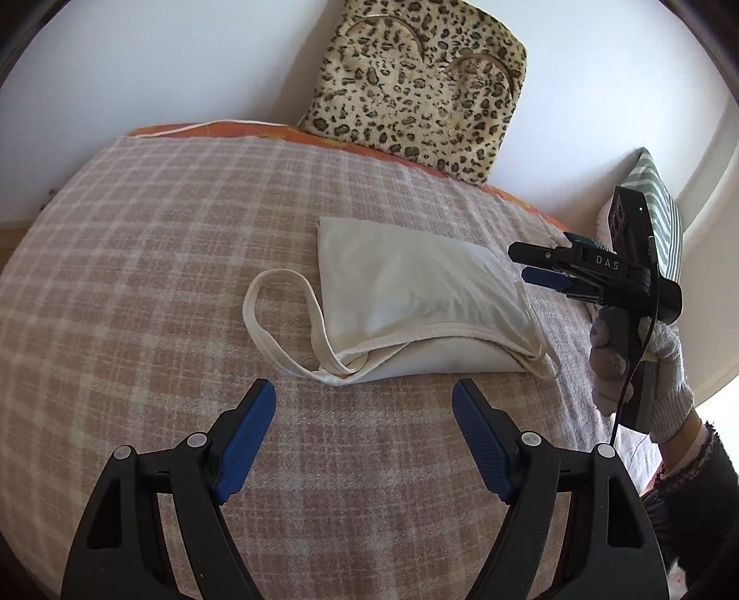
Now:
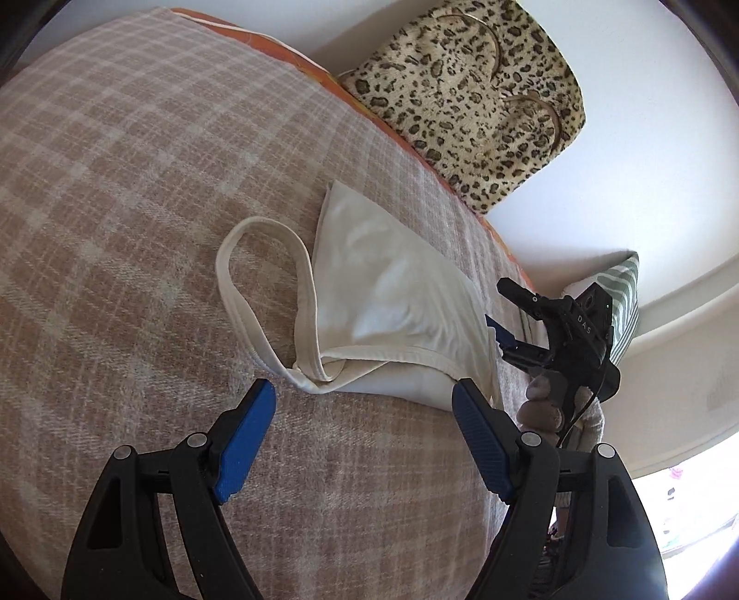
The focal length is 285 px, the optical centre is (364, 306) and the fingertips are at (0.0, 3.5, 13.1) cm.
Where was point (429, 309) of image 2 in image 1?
[434, 287]
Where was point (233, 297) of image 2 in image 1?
[259, 335]
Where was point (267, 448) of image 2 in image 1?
[321, 443]
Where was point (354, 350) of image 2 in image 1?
[371, 343]
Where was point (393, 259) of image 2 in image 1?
[387, 258]
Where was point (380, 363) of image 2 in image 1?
[399, 346]
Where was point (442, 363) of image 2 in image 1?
[464, 330]
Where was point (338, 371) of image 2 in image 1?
[362, 364]
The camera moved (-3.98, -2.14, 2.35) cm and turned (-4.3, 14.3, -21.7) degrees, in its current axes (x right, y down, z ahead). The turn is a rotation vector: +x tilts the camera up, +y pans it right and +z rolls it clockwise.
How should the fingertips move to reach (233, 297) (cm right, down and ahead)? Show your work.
In image 1: (259, 335)
Lens distortion: small
With the camera's turn undone = (259, 335) rotated by (4.3, -14.3, 21.7) degrees = (170, 255)
Disparity in x = 170 - 233 = -63 px
Pixels from centre = 170 - 364 = -194 px
Depth = (focal length · move right - pixels from centre · move ahead) / disparity = (285 · (-3.98) - (-194) · 2.35) / (-63) = (-1134.3 - (-455.9)) / (-63) = -678.4 / (-63) = 10.8 cm
Right of the camera ≈ -5.3 cm
Down from the camera ≈ -0.4 cm
From the fingertips = (right, down, depth) - fingertips = (-5.3, -0.4, 10.8) - (0.0, 3.5, 13.1) = (-5.3, -3.9, -2.3) cm
Is that point where the fingertips would close? no
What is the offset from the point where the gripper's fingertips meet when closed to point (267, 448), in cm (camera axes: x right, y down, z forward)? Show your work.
In image 1: (321, 443)
Lens distortion: large, but it mostly cancels out here
With the camera's turn undone = (321, 443) rotated by (4.3, -14.3, 21.7) degrees = (200, 389)
Disparity in x = 200 - 267 = -67 px
Pixels from centre = 200 - 364 = -164 px
Depth = (focal length · move right - pixels from centre · move ahead) / disparity = (285 · (-3.98) - (-164) · 2.35) / (-67) = (-1134.3 - (-385.4)) / (-67) = -748.9 / (-67) = 11.2 cm
Right of the camera ≈ -4.4 cm
Down from the camera ≈ 6.5 cm
From the fingertips = (right, down, depth) - fingertips = (-4.4, 6.5, 11.2) - (0.0, 3.5, 13.1) = (-4.4, 3.0, -1.9) cm
Is that point where the fingertips would close? no
